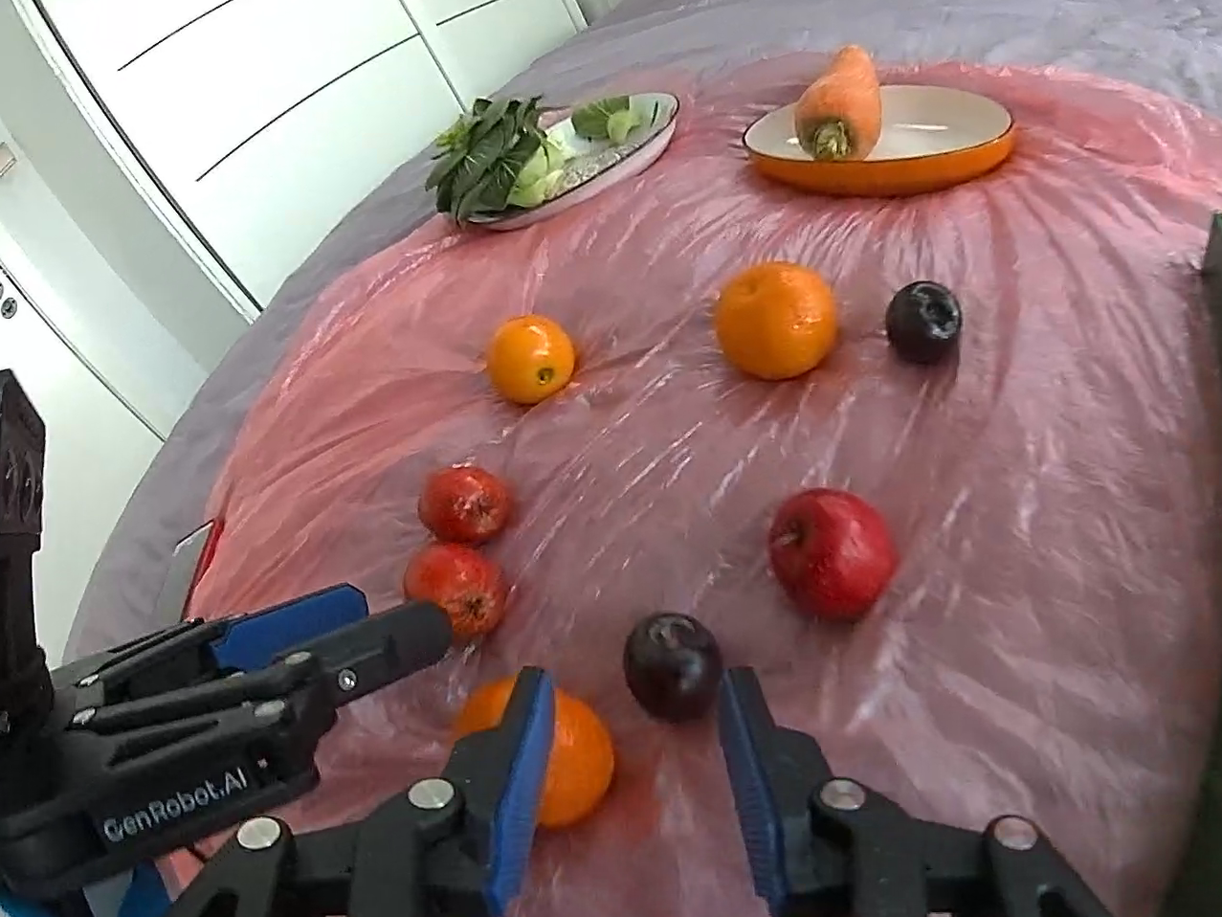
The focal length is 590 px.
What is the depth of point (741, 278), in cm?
19.7
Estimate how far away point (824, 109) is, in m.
0.244
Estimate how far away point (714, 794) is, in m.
0.129
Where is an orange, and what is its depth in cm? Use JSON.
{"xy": [777, 313], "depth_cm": 18.6}
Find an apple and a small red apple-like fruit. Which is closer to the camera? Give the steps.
Apple: at (463, 503), depth ≈ 20.4 cm
Small red apple-like fruit: at (831, 542), depth ≈ 13.6 cm
Depths: 13.6 < 20.4
Answer: small red apple-like fruit
